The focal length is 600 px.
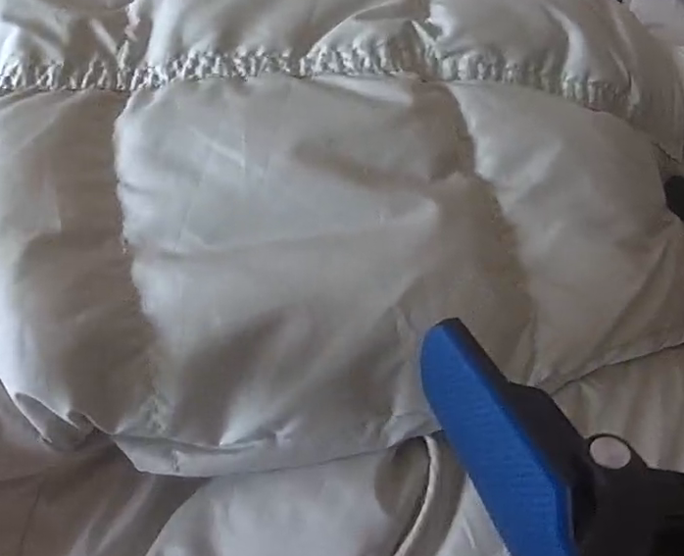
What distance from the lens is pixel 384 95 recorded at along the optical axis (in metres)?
0.165

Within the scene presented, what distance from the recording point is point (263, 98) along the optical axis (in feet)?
0.516

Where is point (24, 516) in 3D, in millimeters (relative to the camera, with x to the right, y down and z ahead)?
(-70, 61, 123)

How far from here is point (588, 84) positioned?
0.609ft

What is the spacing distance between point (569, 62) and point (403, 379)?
0.122 meters

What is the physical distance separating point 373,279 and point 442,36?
87mm

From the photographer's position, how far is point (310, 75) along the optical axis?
16.5cm

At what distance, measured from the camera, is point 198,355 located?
0.129m

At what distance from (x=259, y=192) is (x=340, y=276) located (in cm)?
2.9

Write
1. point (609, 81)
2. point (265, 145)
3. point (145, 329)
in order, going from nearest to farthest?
1. point (145, 329)
2. point (265, 145)
3. point (609, 81)

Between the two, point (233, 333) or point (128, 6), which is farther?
point (128, 6)

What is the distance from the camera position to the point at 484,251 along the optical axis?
0.154 metres

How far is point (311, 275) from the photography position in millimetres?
139

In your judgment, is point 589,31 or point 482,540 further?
point 589,31

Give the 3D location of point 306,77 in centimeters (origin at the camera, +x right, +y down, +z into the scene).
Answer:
(-0.9, -5.6, 16.4)

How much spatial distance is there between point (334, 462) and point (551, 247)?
0.257 feet

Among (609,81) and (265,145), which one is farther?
(609,81)

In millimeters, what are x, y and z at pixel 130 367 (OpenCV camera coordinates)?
(-45, 21, 127)

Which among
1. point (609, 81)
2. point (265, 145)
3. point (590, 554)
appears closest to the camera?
point (590, 554)

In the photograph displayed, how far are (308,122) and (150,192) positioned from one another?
4.5 cm

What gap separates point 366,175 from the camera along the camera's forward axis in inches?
5.96

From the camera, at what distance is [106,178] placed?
0.143 m

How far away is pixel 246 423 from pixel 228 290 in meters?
0.030
